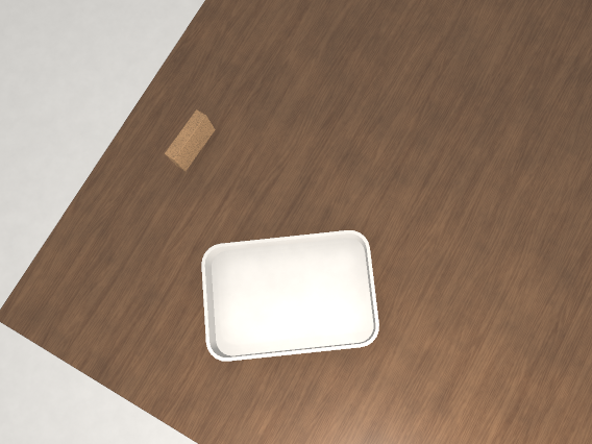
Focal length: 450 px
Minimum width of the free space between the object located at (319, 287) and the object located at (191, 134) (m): 0.17 m
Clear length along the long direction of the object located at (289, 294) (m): 0.28 m
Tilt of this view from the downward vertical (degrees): 14°
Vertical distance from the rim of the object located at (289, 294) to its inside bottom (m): 0.04 m
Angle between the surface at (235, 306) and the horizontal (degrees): 0°
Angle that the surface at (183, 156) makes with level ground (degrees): 89°
